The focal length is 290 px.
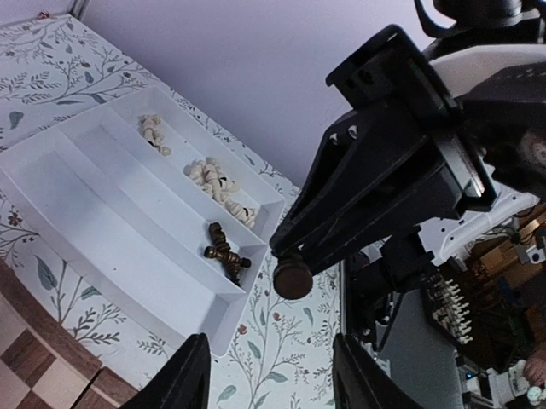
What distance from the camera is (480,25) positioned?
11.0 centimetres

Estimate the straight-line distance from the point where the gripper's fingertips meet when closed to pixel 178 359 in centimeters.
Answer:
3.4

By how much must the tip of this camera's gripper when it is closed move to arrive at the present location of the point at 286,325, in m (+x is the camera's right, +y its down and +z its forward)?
(0.019, 0.100, 0.237)

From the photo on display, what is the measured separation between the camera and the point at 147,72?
0.456 m

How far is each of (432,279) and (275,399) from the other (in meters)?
0.674

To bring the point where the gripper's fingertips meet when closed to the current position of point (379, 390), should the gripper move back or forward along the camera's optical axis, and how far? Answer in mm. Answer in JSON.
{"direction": "back", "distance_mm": 36}

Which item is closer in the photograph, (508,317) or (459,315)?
(459,315)

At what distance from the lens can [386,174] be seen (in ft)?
0.349

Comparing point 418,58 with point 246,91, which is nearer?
point 418,58

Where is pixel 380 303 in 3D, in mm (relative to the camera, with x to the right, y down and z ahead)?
(208, 195, 499)

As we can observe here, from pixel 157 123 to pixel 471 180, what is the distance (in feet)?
1.265

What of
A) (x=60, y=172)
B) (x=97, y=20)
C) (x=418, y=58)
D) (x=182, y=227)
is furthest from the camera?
(x=97, y=20)

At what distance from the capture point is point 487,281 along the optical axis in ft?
9.516

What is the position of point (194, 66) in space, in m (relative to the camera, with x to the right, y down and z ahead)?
(-0.140, -0.250, 0.490)

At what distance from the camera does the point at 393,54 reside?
100 mm

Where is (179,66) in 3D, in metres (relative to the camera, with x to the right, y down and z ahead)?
(-0.171, -0.254, 0.491)

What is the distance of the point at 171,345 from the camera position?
22.4cm

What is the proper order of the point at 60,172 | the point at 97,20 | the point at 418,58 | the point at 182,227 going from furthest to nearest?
the point at 97,20, the point at 182,227, the point at 60,172, the point at 418,58

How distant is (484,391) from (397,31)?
1060mm

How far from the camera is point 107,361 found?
0.598 feet

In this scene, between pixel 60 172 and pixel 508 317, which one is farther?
pixel 508 317

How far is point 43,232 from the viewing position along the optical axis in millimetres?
191

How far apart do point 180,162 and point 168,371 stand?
0.337 m

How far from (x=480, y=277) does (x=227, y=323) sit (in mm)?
4055

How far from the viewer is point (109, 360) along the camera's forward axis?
0.183 m

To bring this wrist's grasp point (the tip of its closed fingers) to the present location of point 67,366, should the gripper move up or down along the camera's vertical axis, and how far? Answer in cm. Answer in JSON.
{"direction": "down", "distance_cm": 6.1}

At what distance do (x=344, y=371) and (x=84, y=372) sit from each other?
6.93 inches
